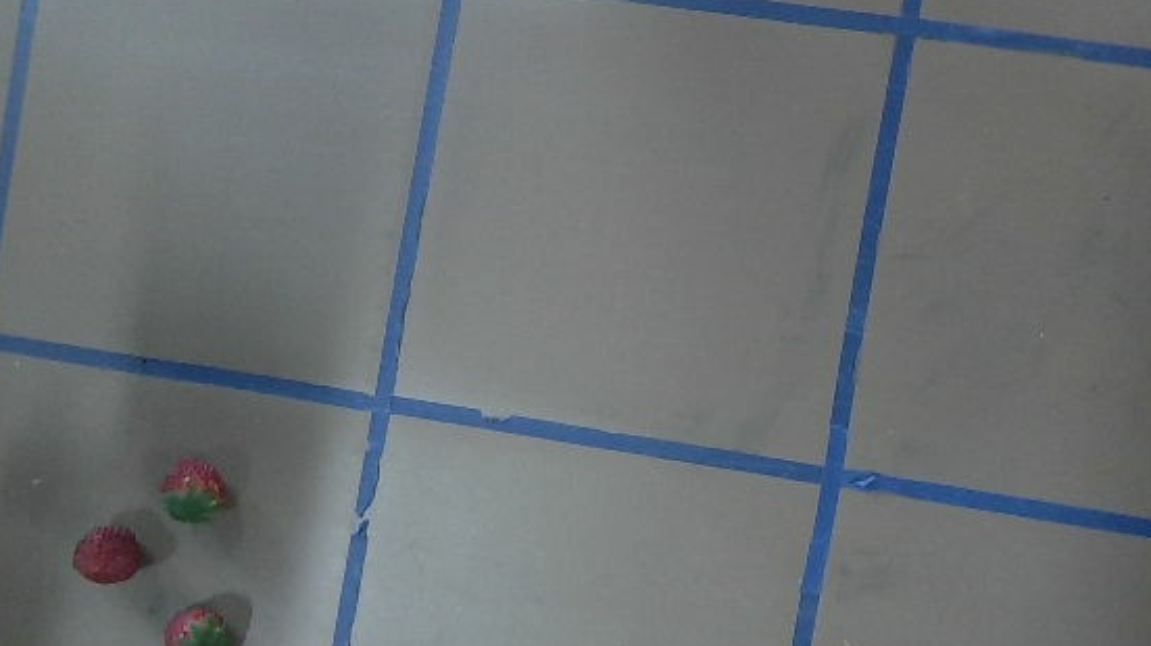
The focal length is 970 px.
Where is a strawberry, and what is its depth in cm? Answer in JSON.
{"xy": [107, 555], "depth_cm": 51.7}
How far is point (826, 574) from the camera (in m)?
0.508
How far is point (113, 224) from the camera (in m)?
0.535
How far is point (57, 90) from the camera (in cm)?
53.6
